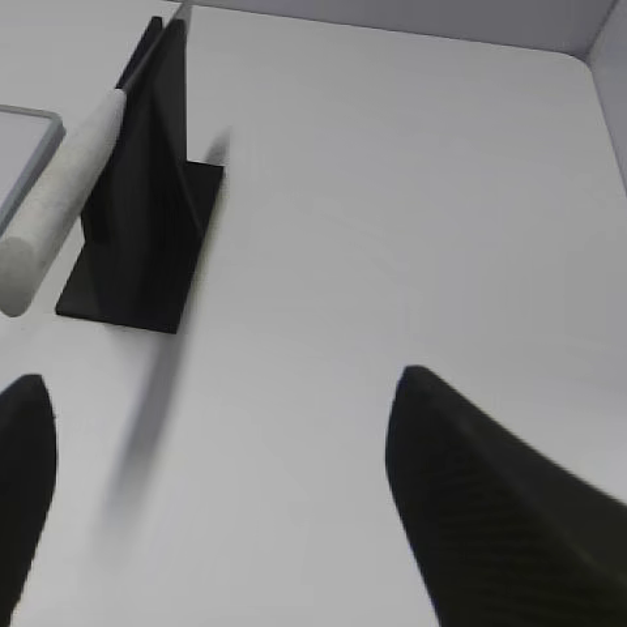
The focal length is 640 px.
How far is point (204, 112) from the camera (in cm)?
54.2
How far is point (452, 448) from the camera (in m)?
0.093
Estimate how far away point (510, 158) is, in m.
0.519
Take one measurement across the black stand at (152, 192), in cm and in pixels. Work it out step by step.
Actual size ≈ 17.2 cm
Edge pixels: (116, 322), (185, 80)
Size in pixels = √((185 - 116)² + (322 - 80)²) = 252 px
